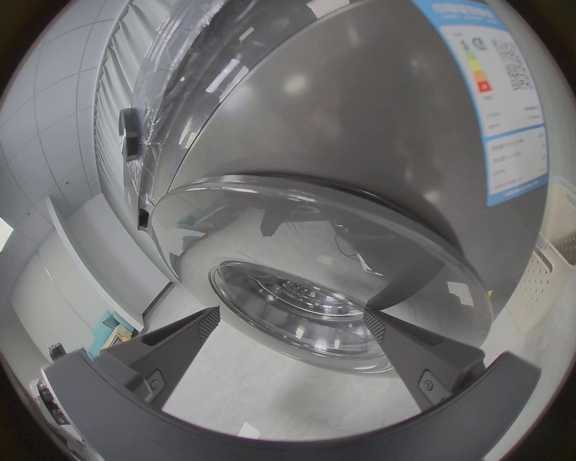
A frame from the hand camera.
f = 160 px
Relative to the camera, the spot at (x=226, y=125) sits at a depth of 7 cm.
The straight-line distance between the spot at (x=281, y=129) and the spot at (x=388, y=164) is 5 cm.
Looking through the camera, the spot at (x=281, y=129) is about 7 cm away.
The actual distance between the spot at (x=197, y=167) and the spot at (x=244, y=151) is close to 4 cm.
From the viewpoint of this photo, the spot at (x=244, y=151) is 8 cm away.
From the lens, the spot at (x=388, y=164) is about 6 cm away.
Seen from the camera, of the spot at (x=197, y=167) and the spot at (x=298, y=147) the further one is the spot at (x=197, y=167).
